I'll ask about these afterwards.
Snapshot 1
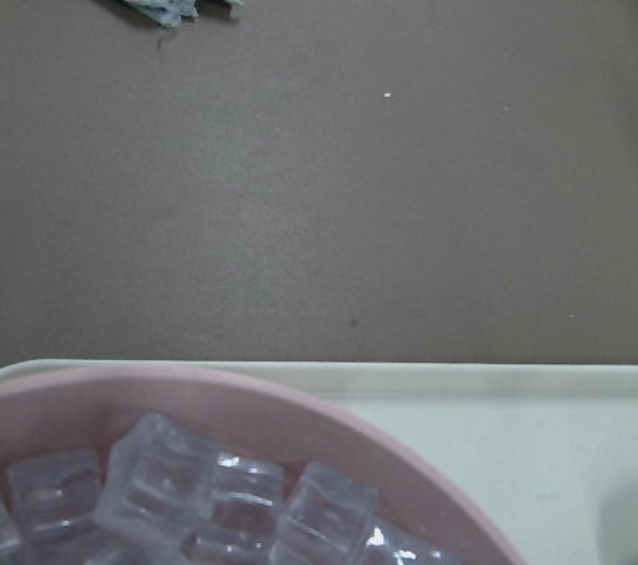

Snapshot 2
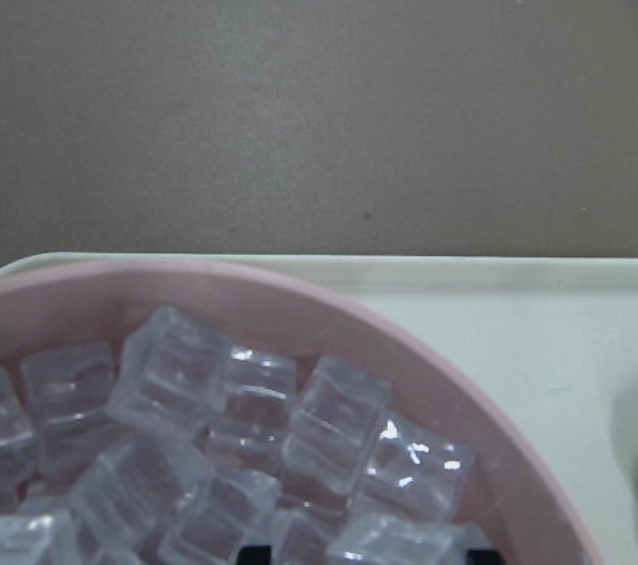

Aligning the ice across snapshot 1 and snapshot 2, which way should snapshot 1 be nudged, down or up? up
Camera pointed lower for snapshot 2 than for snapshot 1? yes
